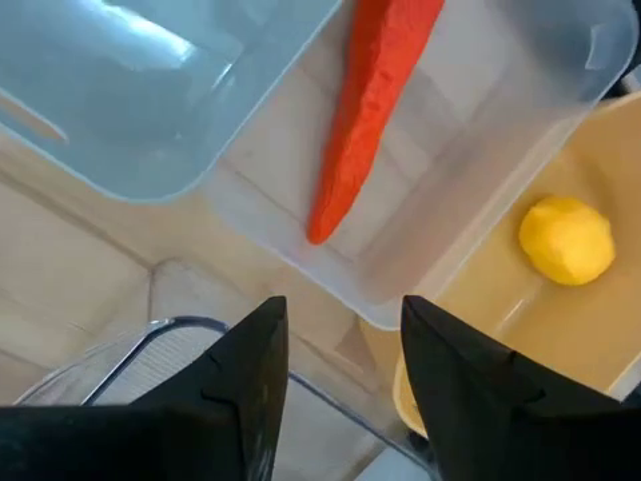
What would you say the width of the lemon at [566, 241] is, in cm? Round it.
About 6 centimetres.
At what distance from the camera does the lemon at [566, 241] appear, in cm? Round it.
Looks like 26 centimetres.
